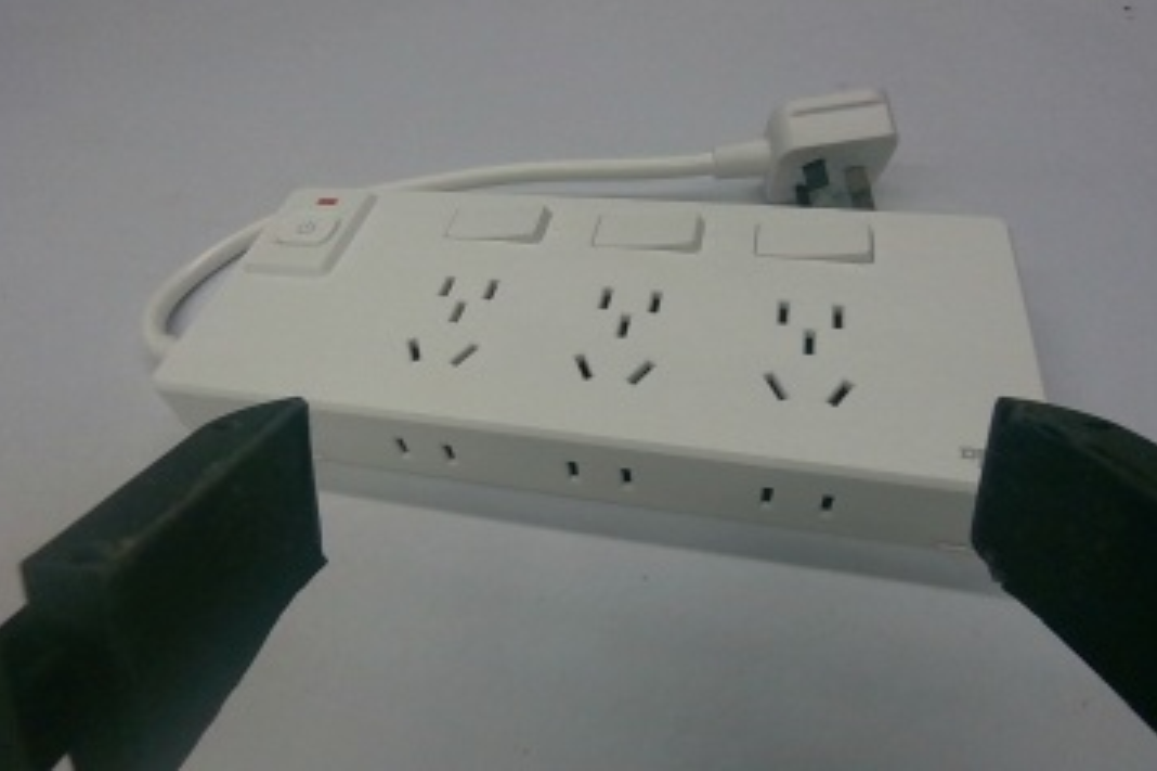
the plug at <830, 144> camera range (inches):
8
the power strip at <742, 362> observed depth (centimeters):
16
